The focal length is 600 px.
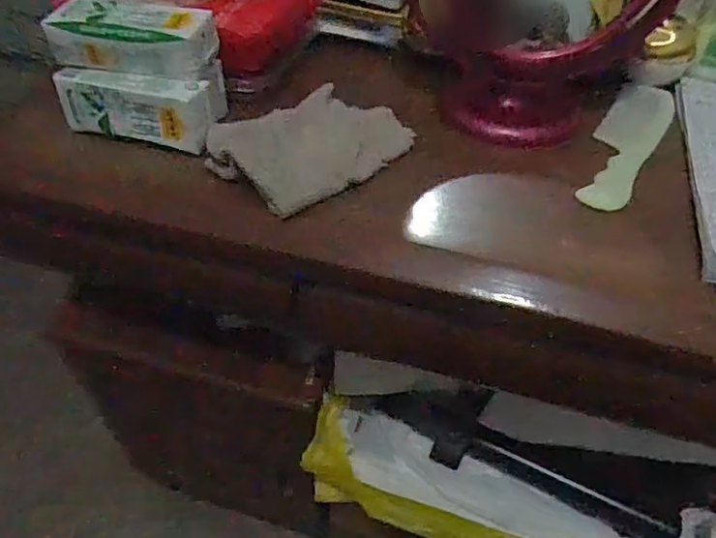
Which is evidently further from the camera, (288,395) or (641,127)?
(288,395)

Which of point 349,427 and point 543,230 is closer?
point 543,230

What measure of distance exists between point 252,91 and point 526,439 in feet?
1.42

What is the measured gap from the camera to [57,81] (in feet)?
1.52

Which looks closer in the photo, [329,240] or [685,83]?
[329,240]

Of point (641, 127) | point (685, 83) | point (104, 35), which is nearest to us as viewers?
point (104, 35)

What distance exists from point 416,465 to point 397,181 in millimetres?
310

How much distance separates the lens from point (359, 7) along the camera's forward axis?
2.016 ft

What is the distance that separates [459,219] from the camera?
468 mm

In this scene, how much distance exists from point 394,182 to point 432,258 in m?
0.07

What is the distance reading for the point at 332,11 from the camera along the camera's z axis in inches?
23.96

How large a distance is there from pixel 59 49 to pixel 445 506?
1.764ft

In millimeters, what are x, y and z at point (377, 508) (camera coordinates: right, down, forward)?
(20, 243, 605)

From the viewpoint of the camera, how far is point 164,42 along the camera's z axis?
43.9 cm

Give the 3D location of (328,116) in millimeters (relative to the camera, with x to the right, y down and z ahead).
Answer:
(-24, -126, 494)

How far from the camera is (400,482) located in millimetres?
611

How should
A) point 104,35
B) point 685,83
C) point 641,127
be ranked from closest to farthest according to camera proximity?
point 104,35
point 641,127
point 685,83

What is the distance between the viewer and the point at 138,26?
1.452 feet

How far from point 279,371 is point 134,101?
287 millimetres

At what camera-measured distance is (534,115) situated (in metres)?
0.52

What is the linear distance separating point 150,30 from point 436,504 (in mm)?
504

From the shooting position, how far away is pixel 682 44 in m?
0.56

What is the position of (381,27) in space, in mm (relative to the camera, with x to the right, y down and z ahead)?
(24, -249, 616)
